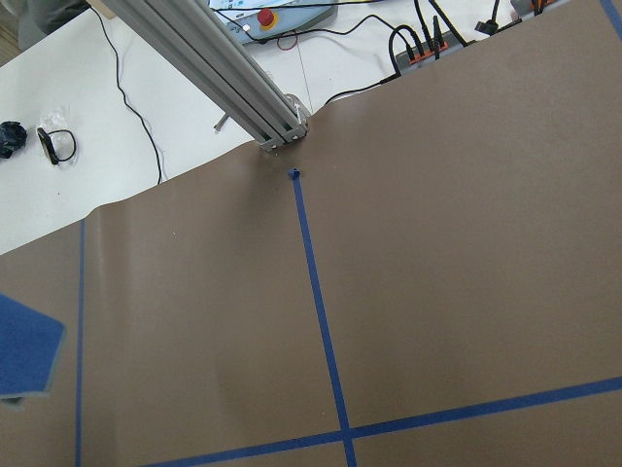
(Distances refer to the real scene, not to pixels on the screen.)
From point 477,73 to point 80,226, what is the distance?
0.658 metres

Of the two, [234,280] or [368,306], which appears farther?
[234,280]

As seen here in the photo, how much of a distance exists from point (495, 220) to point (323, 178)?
216mm

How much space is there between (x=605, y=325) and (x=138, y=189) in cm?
79.2

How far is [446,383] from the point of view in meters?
0.451

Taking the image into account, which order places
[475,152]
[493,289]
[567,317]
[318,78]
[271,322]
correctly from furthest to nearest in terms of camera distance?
1. [318,78]
2. [271,322]
3. [475,152]
4. [493,289]
5. [567,317]

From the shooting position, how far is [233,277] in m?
0.598

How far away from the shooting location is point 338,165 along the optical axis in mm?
578

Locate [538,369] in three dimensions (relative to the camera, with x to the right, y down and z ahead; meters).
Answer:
(0.213, 0.129, 0.421)

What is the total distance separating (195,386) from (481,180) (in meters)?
0.428

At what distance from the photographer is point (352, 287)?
52.3 cm

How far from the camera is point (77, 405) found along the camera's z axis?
0.650 meters

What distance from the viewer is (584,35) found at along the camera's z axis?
19.39 inches

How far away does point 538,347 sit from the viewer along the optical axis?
0.426 m

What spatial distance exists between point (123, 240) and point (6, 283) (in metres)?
0.281

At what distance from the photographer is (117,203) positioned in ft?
2.417

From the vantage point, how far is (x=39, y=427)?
670 millimetres

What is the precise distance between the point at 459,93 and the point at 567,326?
0.285 meters

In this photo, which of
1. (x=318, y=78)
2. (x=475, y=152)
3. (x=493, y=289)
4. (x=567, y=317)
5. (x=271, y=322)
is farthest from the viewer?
(x=318, y=78)

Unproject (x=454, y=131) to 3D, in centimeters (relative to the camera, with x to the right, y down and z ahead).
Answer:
(16.6, -11.7, 52.4)

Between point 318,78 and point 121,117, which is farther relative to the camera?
point 121,117

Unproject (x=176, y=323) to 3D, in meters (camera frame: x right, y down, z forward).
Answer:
(-0.186, 0.125, 0.617)

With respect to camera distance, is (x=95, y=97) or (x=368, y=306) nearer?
(x=368, y=306)
